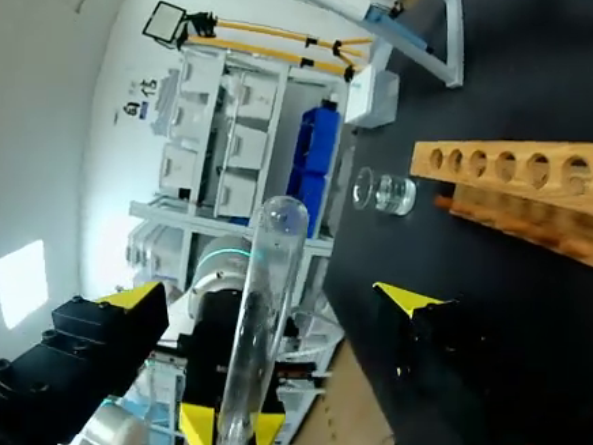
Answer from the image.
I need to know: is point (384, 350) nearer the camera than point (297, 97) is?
Yes

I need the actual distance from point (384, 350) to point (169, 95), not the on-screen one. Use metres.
~2.4 metres

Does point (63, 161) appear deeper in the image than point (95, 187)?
No

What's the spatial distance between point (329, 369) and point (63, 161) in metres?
My estimate is 3.0 metres.

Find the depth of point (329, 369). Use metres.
Looks like 2.4 metres.

